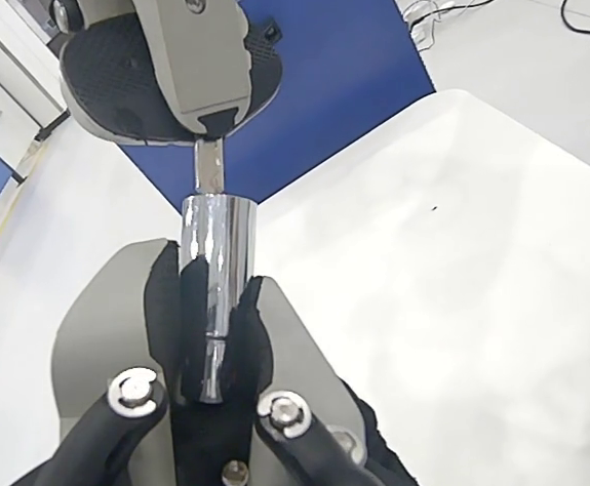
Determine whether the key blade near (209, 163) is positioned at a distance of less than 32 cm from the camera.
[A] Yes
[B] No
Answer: [A] Yes
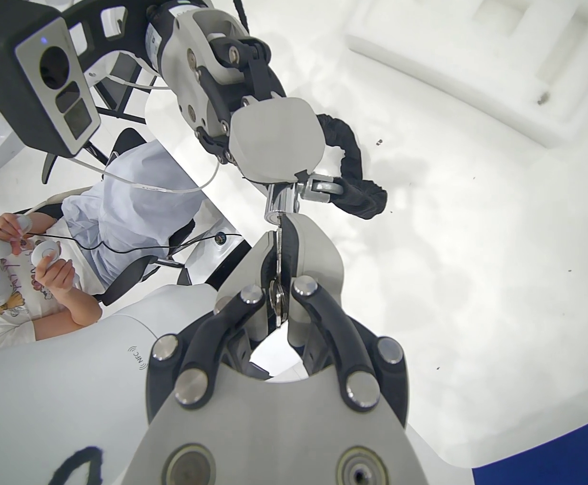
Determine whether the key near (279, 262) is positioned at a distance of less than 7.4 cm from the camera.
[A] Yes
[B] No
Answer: [B] No
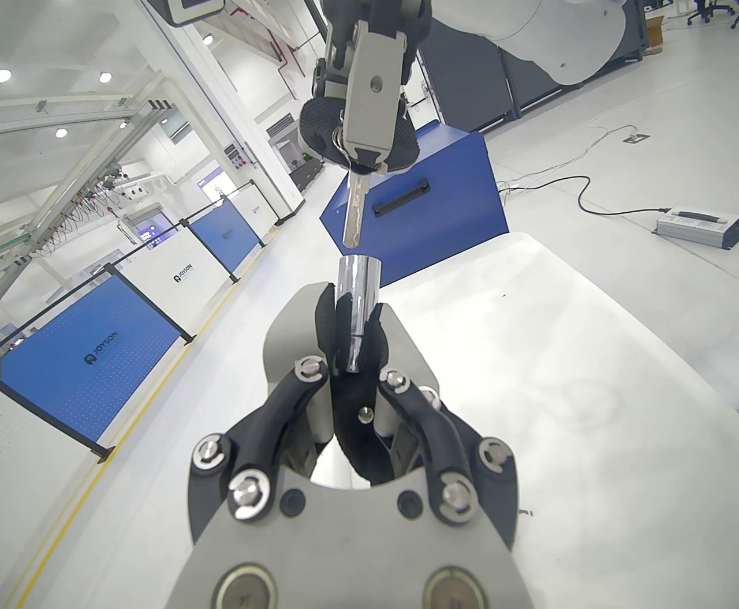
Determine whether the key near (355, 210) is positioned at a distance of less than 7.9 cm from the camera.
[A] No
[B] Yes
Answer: [A] No
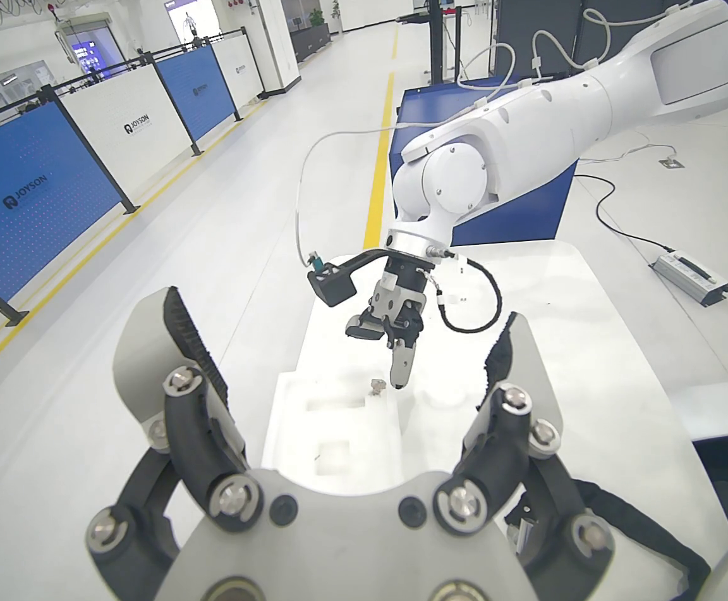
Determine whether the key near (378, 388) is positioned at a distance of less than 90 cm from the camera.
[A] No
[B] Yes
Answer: [B] Yes
